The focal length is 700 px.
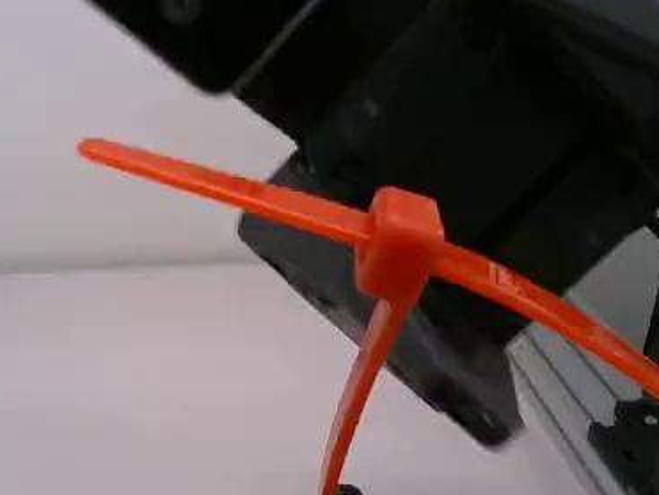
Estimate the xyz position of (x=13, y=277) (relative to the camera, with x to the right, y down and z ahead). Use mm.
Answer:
(-440, 42, 952)

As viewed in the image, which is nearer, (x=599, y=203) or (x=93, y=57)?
(x=599, y=203)

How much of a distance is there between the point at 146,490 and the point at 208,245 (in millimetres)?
465

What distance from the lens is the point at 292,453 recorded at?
0.623 meters

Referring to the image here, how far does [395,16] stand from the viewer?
6.49 inches

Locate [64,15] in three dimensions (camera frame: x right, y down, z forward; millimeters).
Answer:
(-319, -280, 837)

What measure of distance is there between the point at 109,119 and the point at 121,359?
32.4 cm

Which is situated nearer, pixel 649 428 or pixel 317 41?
pixel 317 41

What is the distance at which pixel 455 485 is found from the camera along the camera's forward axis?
1.929ft

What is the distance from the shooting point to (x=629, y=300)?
1.006 metres

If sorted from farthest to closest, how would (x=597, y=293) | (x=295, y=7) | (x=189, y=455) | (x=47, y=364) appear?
(x=597, y=293), (x=47, y=364), (x=189, y=455), (x=295, y=7)

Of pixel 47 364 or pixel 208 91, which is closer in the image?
pixel 208 91

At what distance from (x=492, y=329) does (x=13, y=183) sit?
889 millimetres

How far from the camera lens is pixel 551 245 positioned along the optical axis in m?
0.160

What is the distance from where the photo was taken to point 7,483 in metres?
0.579

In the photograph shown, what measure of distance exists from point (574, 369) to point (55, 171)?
2.253 feet

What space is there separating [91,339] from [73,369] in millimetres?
63

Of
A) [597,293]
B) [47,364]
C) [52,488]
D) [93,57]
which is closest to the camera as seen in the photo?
[52,488]

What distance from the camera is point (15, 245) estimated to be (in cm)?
95.5

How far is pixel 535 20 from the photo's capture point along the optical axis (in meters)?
0.126

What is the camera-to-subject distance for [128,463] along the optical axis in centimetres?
60.6

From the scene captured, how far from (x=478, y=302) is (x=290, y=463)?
0.490m

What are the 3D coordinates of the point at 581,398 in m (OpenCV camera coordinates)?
(0.240, 0.144, 0.658)
